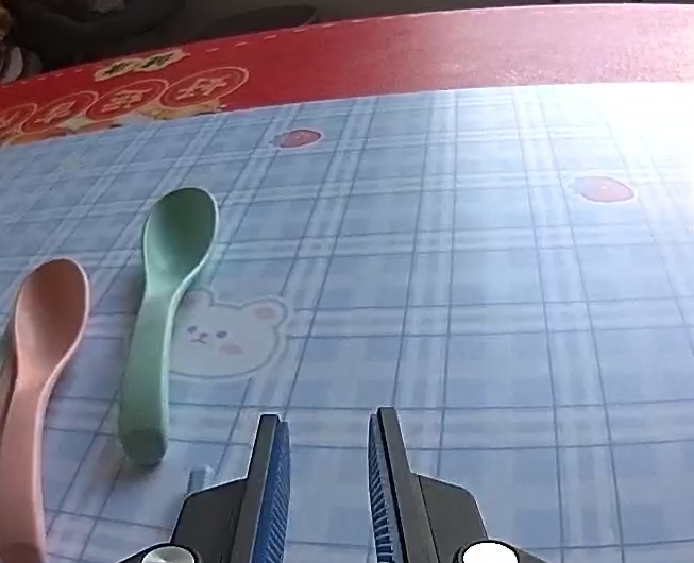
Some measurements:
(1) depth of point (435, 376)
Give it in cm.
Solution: 21.4 centimeters
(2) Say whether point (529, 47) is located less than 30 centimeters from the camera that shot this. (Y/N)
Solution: N
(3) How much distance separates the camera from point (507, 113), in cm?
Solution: 36.9 centimeters
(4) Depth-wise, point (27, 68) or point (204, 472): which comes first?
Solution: point (204, 472)
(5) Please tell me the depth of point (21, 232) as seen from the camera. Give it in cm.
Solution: 35.4 centimeters
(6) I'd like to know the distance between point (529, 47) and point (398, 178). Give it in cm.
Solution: 21.6 centimeters
